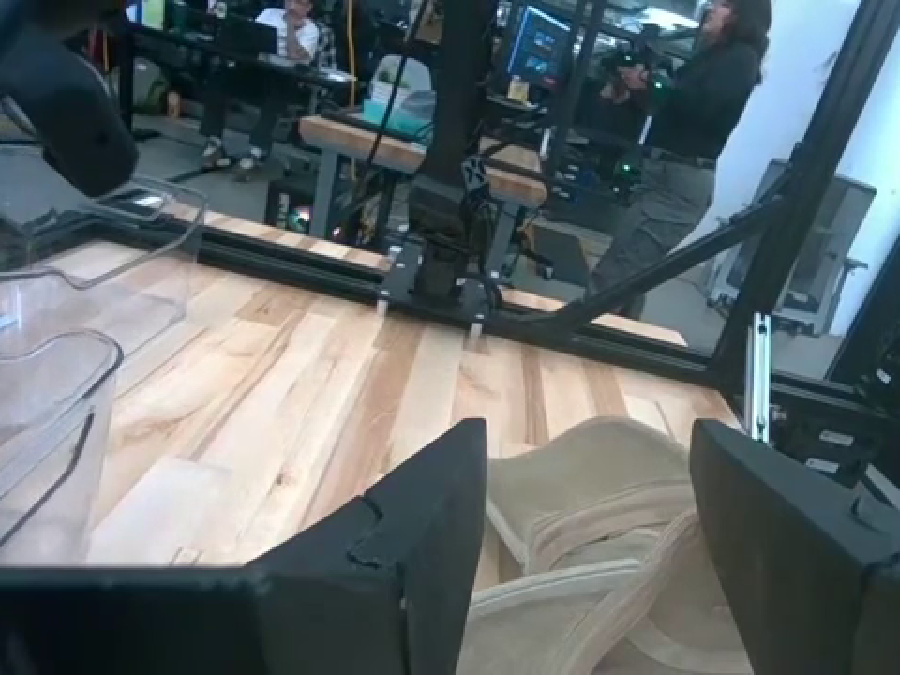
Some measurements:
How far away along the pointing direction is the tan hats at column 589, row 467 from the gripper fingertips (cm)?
30.5 centimetres ahead.
